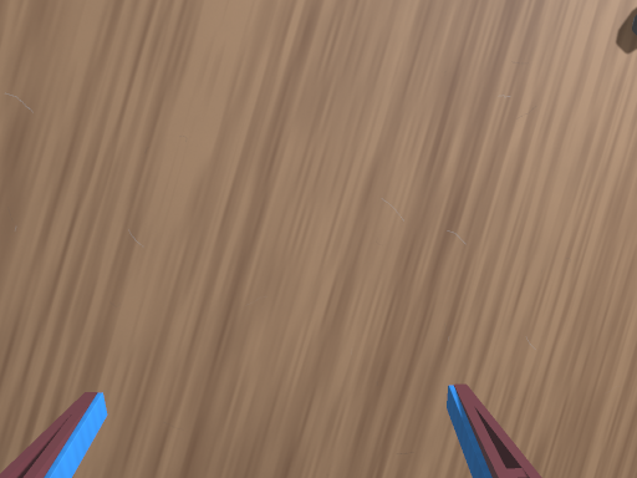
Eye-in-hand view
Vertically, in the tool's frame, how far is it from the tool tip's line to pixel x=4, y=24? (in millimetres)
up by 84 millimetres
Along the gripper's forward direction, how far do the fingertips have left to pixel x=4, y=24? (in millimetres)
roughly 148 millimetres
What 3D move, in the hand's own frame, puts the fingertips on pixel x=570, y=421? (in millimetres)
right by 160 millimetres, then down by 133 millimetres, then forward by 150 millimetres
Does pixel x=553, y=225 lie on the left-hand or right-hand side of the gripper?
right
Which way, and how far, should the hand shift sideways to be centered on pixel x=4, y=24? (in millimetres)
left by 127 millimetres
